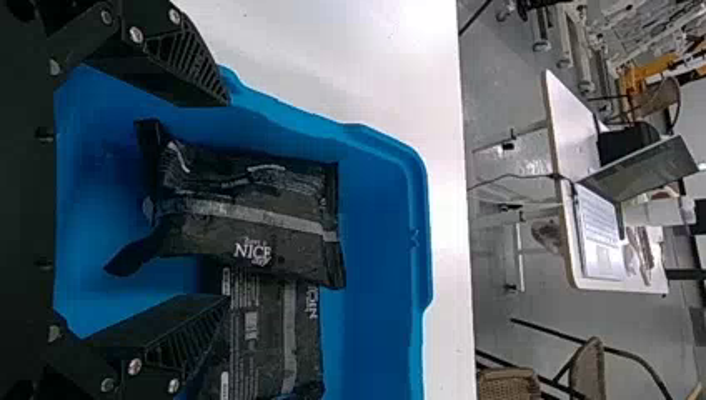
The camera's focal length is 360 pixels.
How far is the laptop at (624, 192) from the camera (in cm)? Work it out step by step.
Real size ≈ 32.6 cm
Opposite edges: (581, 257), (661, 140)
Size in pixels = sqrt((661 - 581)^2 + (257 - 140)^2) = 142 px
Distance = focal length * real size / size in pixels = 360 * 32.6 / 142 = 82.6 cm
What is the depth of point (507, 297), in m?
2.033
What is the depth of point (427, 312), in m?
0.383
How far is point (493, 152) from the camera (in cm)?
227.0
